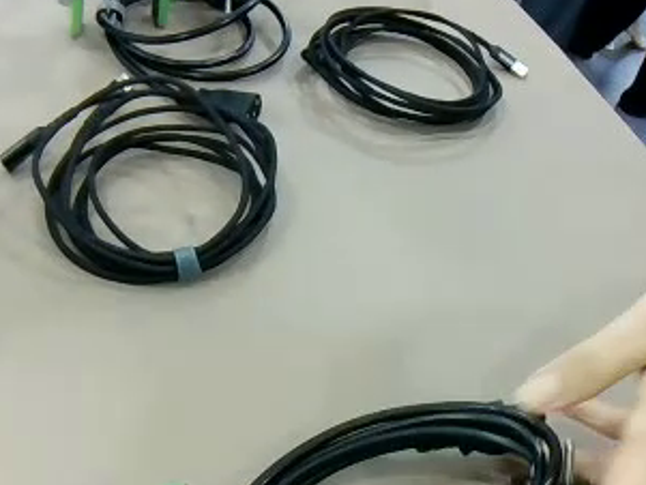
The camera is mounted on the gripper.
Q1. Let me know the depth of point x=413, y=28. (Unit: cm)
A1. Somewhere near 63.3 centimeters.

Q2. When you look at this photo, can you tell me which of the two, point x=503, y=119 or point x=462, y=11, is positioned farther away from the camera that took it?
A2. I'd go with point x=462, y=11.

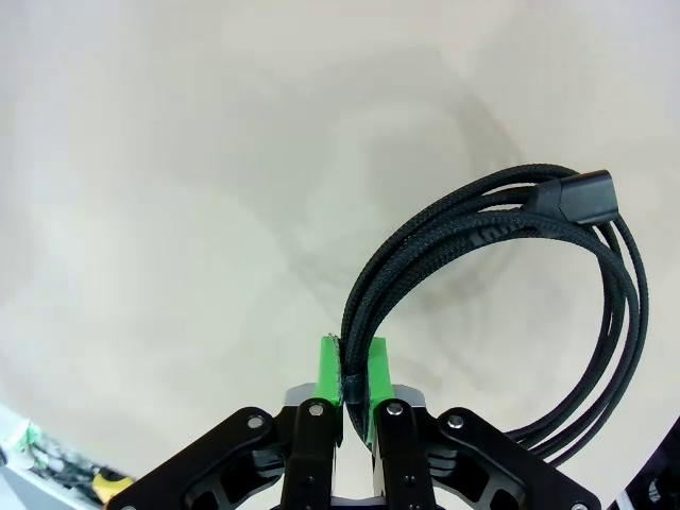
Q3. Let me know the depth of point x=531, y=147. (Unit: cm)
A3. Somewhere near 18.7 centimeters.

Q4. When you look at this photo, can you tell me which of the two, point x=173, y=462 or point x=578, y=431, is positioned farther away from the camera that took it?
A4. I'd go with point x=578, y=431.

